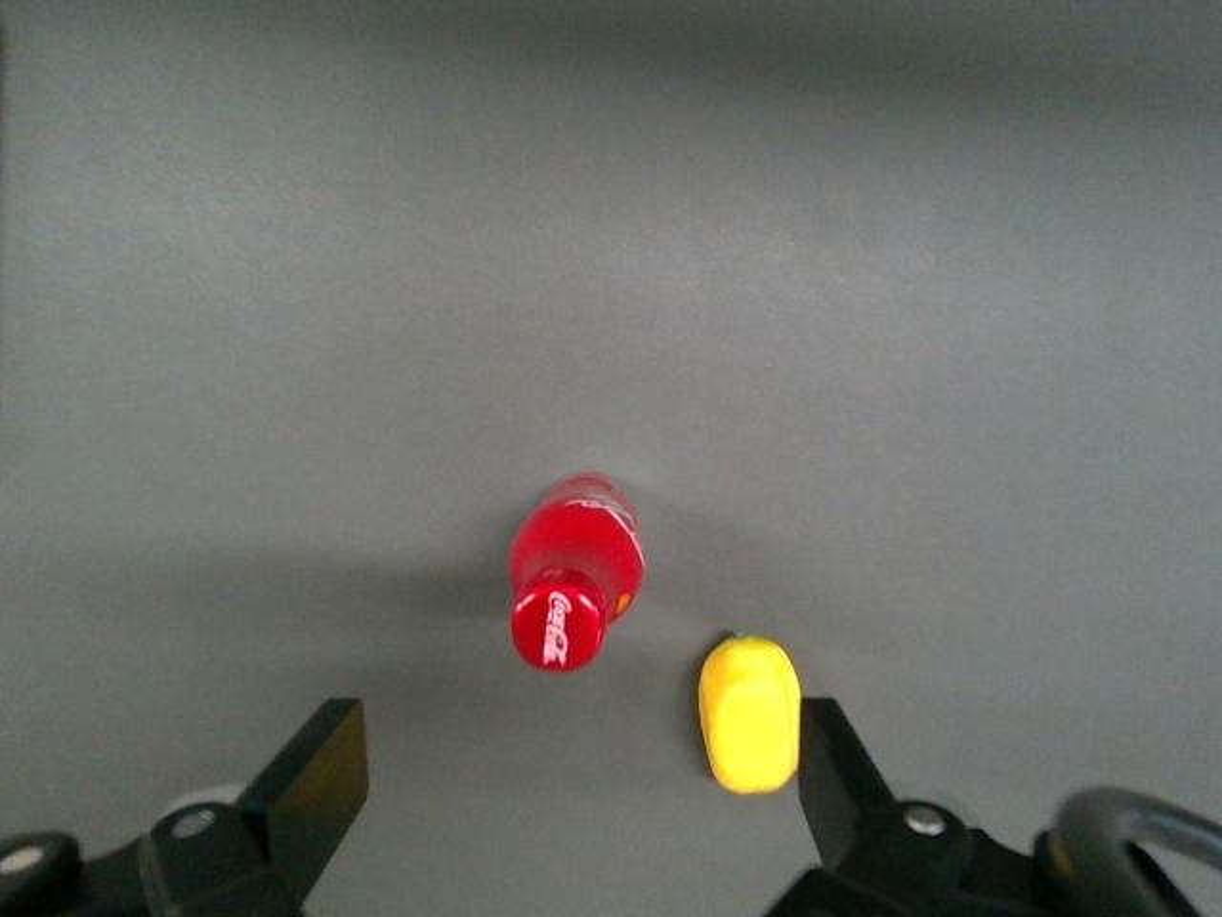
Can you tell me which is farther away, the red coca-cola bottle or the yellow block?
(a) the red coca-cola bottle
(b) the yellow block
b

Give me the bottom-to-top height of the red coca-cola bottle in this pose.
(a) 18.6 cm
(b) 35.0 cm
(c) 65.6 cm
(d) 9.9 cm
a

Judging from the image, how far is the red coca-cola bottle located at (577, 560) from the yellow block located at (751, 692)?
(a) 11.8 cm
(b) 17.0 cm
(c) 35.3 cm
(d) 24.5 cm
b

